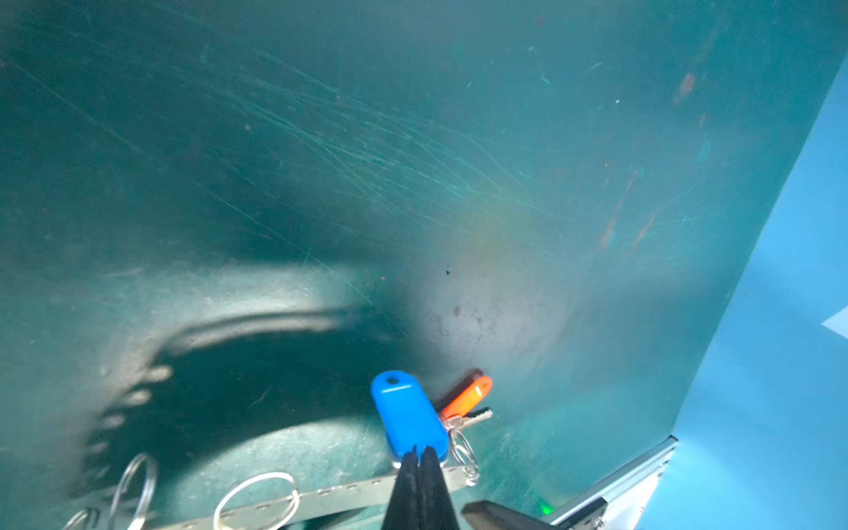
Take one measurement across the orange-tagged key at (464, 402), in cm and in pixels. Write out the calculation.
Actual span ≈ 3.8 cm
Edge pixels: (449, 417), (491, 379)
Apparent span = √((491 − 449)² + (417 − 379)²) = 57 px
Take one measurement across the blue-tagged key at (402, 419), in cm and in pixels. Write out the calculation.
Actual span ≈ 2.1 cm
Edge pixels: (385, 426), (433, 409)
Apparent span = √((433 − 385)² + (426 − 409)²) = 51 px
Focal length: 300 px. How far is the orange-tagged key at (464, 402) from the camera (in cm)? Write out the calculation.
Distance from the camera = focal length × actual span / apparent span = 300 × 3.8 / 57 = 20.0 cm
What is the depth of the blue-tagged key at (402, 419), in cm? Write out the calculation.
Distance from the camera = focal length × actual span / apparent span = 300 × 2.1 / 51 = 12.4 cm
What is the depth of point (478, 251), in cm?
16.8
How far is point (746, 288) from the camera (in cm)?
39.2
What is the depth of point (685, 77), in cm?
20.0
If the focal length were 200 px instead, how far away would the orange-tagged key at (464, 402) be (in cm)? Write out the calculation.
Distance from the camera = focal length × actual span / apparent span = 200 × 3.8 / 57 = 13.3 cm
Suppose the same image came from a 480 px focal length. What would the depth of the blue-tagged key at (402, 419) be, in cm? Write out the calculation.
Distance from the camera = focal length × actual span / apparent span = 480 × 2.1 / 51 = 19.8 cm
